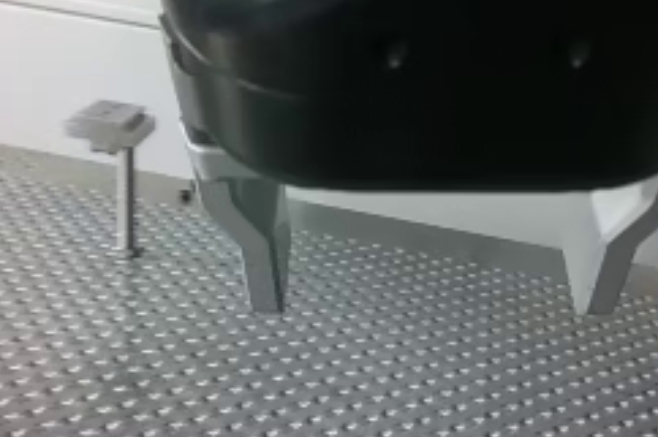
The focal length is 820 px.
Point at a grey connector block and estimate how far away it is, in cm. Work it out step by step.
Pixel: (115, 126)
Opposite edges: (66, 127), (153, 127)
Size in the image = 153 − 66 = 87 px
True size ≈ 5.4 cm
Distance = focal length × true size ÷ size in the image = 820 × 5.4 ÷ 87 = 50.9 cm
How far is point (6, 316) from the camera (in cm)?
51.0
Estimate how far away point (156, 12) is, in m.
1.14
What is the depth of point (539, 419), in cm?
49.2
